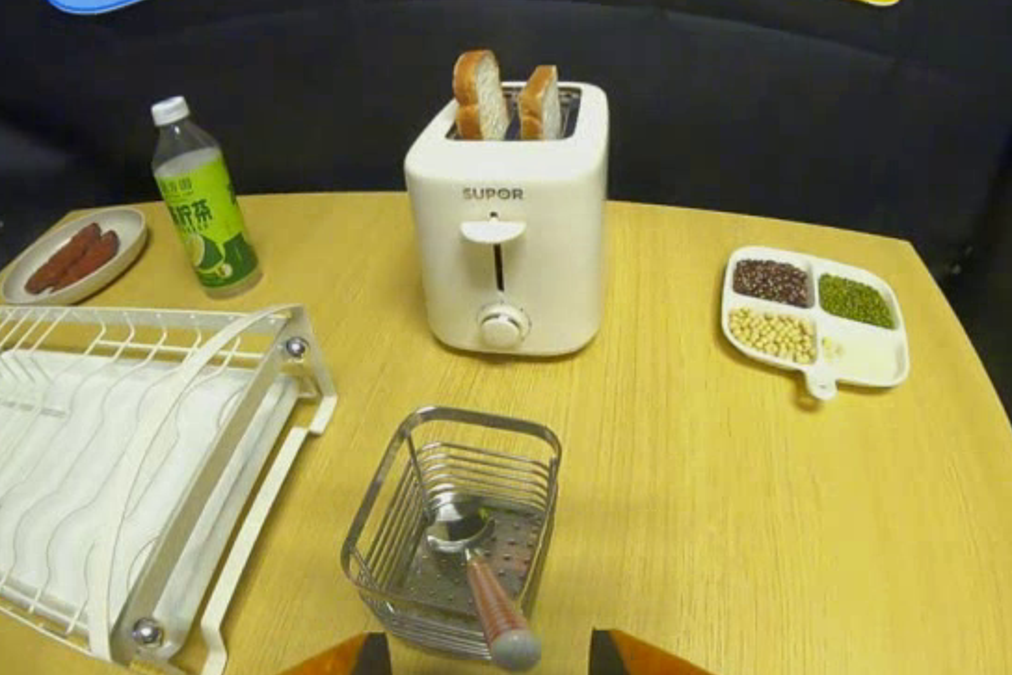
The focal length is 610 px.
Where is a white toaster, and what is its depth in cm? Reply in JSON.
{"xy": [503, 194], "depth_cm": 33.4}
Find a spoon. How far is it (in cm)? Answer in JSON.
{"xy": [460, 519], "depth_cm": 32.2}
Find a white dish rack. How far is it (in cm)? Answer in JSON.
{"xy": [73, 449], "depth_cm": 38.4}
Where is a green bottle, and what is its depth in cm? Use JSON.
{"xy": [188, 160], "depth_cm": 41.4}
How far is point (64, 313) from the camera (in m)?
0.40
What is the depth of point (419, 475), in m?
0.30
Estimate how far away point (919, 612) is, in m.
0.27
